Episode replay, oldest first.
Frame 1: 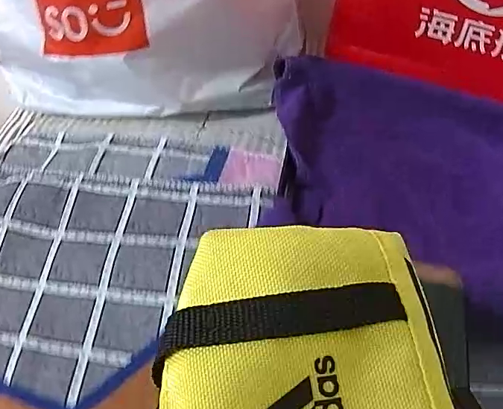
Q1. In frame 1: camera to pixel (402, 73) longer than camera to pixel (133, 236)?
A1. Yes.

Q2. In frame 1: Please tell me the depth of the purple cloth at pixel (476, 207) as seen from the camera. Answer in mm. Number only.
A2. 311

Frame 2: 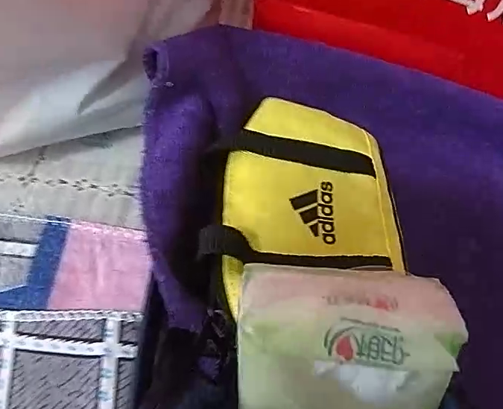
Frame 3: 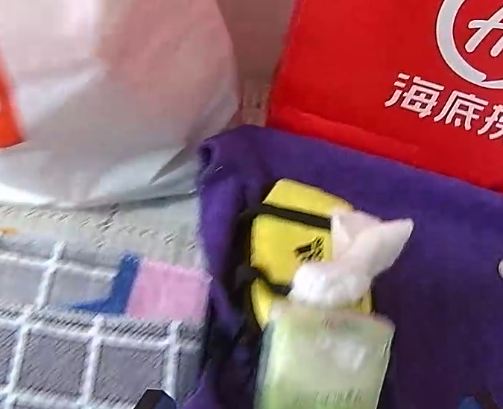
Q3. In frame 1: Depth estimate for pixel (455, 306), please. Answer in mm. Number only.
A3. 193

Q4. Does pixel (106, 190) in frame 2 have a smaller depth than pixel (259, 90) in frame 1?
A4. Yes.

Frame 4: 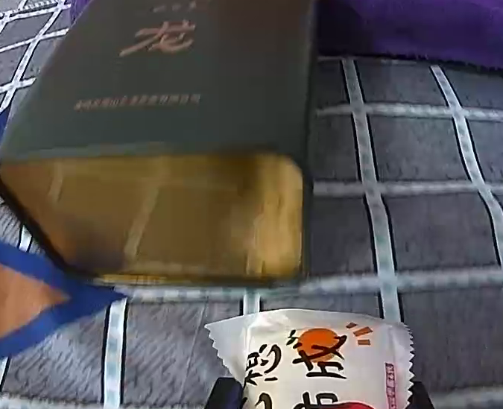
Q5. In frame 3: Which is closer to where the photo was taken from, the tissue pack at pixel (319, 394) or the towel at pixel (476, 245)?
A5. tissue pack

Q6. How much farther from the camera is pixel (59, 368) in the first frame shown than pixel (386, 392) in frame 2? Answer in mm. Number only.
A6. 130

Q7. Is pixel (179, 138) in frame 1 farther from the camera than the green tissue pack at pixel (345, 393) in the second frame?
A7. Yes.

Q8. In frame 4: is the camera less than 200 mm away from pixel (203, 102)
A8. Yes.

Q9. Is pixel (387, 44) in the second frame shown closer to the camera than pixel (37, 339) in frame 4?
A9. No.

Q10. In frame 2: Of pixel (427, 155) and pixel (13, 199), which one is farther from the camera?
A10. pixel (427, 155)

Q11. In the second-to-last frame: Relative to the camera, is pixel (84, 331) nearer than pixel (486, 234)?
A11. Yes.

